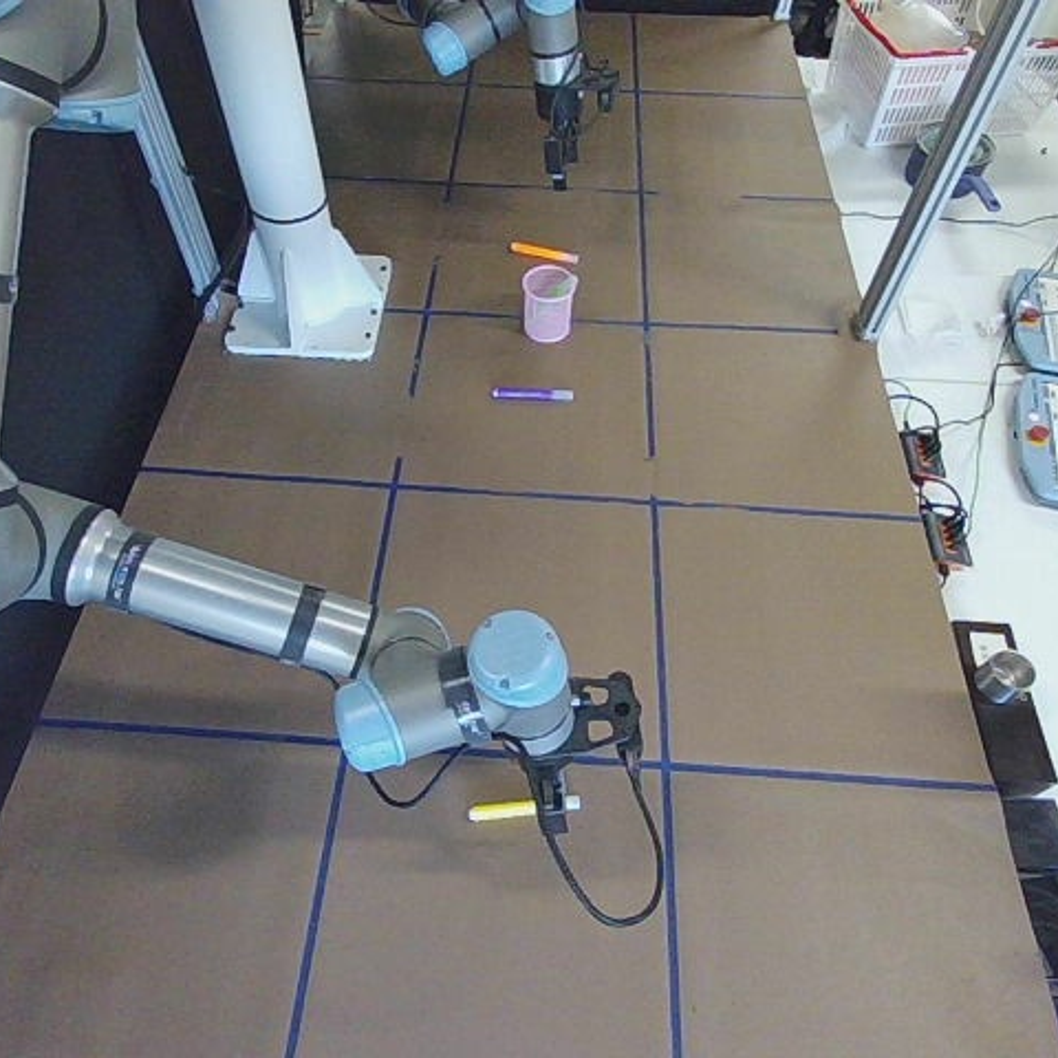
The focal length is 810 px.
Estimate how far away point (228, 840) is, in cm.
95.6
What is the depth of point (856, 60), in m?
1.941
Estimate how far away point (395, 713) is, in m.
0.649
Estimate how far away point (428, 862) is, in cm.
94.0
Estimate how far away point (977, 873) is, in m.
0.933
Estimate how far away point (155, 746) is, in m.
1.023
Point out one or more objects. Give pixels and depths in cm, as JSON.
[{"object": "small steel cup", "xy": [1003, 675], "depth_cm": 108.0}, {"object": "blue pot with handle", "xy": [975, 179], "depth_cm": 177.0}, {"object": "purple highlighter pen", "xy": [501, 391], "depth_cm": 136.5}, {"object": "black box under cup", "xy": [1012, 735], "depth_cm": 106.7}, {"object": "pink mesh pen holder", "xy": [547, 300], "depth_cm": 139.6}, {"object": "orange highlighter pen", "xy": [563, 256], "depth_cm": 157.1}]
